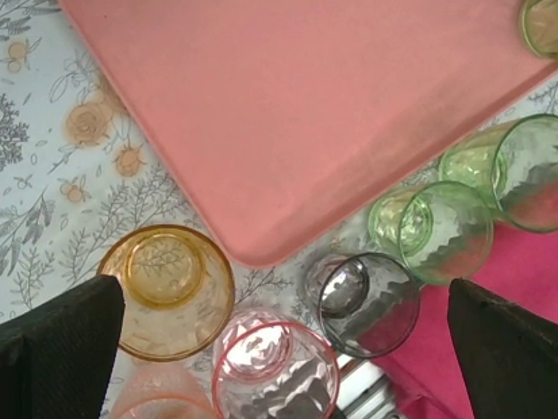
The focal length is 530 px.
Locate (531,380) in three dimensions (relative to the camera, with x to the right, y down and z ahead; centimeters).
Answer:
(4.7, 3.2, 9.7)

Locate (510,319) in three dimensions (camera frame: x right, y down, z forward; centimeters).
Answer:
(4.7, 2.3, 10.8)

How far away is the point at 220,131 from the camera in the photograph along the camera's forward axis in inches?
15.82

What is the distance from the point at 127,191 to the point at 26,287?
0.329ft

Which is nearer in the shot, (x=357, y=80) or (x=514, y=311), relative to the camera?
(x=514, y=311)

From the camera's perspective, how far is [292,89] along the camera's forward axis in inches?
16.23

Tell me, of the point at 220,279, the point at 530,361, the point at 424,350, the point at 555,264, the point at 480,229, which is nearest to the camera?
the point at 530,361

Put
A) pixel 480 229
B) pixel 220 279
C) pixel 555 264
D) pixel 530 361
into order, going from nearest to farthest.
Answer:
1. pixel 530 361
2. pixel 220 279
3. pixel 480 229
4. pixel 555 264

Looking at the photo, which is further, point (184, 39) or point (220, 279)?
point (184, 39)

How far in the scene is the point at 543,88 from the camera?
0.47m

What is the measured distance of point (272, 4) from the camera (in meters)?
0.41

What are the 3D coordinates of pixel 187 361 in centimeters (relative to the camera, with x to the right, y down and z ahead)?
(-7.1, 11.8, 40.8)

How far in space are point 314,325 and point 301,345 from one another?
0.04 meters

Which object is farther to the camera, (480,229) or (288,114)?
(288,114)

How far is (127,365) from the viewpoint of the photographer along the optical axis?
400mm

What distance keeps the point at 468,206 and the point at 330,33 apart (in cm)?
17.0

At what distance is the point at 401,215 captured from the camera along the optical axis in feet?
1.17

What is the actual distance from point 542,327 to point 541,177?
0.35 metres

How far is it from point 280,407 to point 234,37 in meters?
0.28

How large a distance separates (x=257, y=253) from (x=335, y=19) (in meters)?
0.19

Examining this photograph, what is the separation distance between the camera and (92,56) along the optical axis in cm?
37.7

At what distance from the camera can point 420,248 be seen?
0.39 m

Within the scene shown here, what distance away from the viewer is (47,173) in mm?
379
